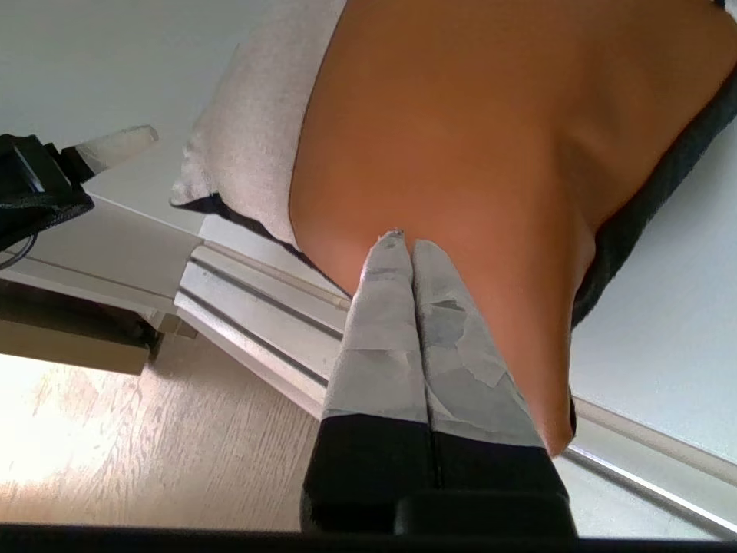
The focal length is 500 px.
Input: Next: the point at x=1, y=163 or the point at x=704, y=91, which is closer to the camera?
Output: Of the point at x=1, y=163 and the point at x=704, y=91, the one in front from the camera's view is the point at x=704, y=91.
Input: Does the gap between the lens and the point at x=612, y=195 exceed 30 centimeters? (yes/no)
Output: No
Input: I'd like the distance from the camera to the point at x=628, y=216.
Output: The distance from the camera to the point at x=628, y=216 is 19.8 centimeters.
